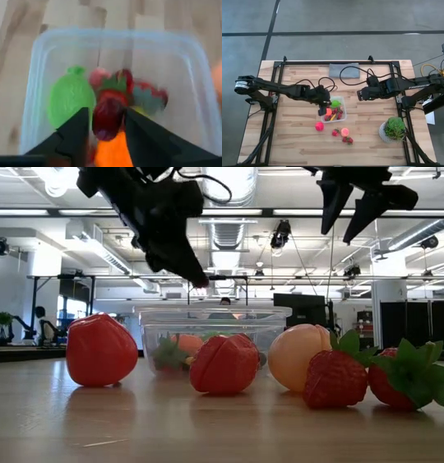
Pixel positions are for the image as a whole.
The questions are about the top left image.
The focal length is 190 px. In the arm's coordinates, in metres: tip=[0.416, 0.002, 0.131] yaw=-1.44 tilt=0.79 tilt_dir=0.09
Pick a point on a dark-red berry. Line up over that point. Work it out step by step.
Dark-red berry: pixel (107, 116)
Going straight down, the gripper lands at: (107, 116)
Offset right in the picture ≈ 0.000 m
Offset up in the picture ≈ -0.003 m
Picture right, in the arm's axes = (cos(yaw), sin(yaw)) = (cos(-1.44), sin(-1.44)) = (0.130, -0.991)
Picture up, in the arm's axes = (-sin(yaw), cos(yaw)) = (0.991, 0.130)
Move = offset right × picture right + offset up × picture up = 0.000 × (0.130, -0.991) + (-0.003) × (0.991, 0.130) = (-0.003, 0.000) m
Goal = tip + move = (0.416, 0.002) + (-0.003, 0.000) = (0.413, 0.002) m
Length of the move = √((-0.003)² + 0.000²) = 0.003 m
Lined up to begin with (within 0.02 m)? 0.003 < 0.02, so yes
